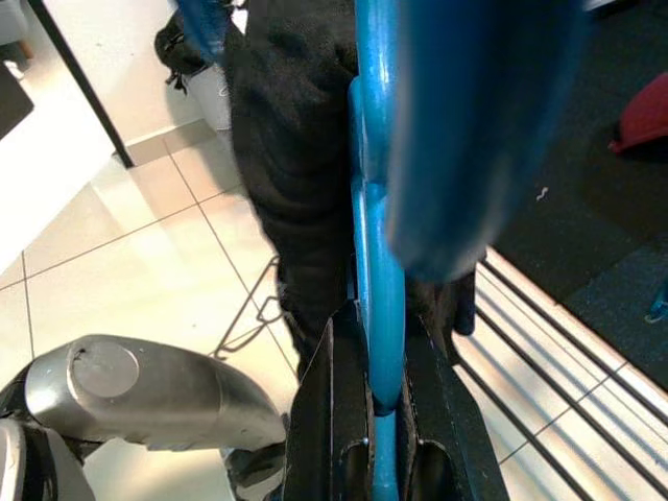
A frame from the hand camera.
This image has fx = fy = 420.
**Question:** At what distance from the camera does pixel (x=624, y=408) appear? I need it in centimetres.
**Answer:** 79

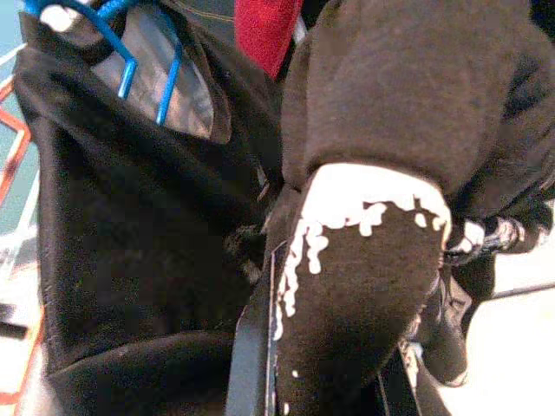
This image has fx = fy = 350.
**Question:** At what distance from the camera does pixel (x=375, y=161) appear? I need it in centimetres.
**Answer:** 6

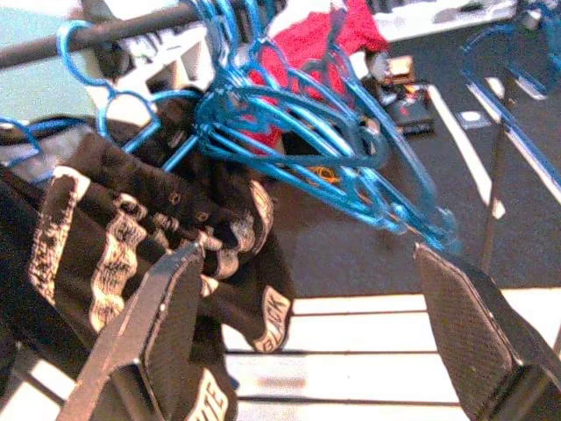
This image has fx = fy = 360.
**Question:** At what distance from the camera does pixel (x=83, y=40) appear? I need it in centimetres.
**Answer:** 29

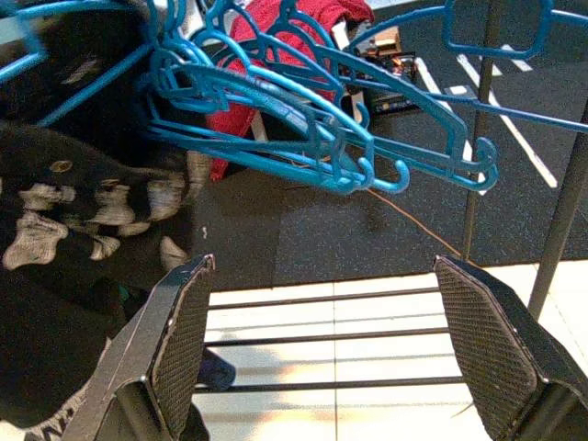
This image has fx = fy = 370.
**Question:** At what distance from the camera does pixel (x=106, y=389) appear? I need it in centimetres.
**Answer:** 7

